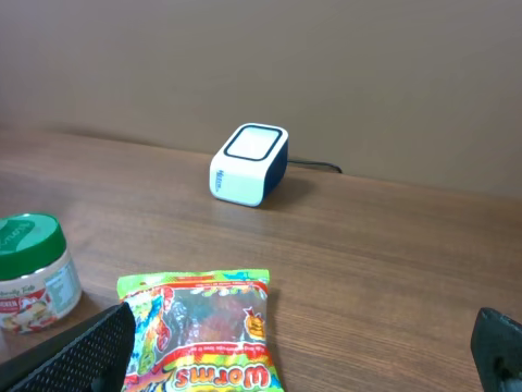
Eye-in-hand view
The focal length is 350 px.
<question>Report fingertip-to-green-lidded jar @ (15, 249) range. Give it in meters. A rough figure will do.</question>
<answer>Close to 0.28 metres.</answer>
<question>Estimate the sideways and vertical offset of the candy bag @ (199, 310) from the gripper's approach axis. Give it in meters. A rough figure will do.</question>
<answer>To line the gripper up with the candy bag @ (199, 310) in its own frame, it should move 0.09 metres left and 0.13 metres down.</answer>
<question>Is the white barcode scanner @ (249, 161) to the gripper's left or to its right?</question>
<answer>From what I can see, left.</answer>
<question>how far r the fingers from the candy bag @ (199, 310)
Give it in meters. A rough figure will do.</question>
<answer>I estimate 0.22 metres.</answer>
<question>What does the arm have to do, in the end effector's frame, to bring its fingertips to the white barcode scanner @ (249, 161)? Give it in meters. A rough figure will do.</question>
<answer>Shift 0.08 metres left, 0.10 metres down and 0.41 metres forward.</answer>
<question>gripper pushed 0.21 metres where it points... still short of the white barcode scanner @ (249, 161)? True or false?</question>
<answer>True.</answer>
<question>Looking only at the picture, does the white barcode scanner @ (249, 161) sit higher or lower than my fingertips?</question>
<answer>The white barcode scanner @ (249, 161) is higher in the picture.</answer>
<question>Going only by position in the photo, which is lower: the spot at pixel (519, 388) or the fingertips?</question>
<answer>In the photo, the spot at pixel (519, 388) appears lower than the fingertips.</answer>
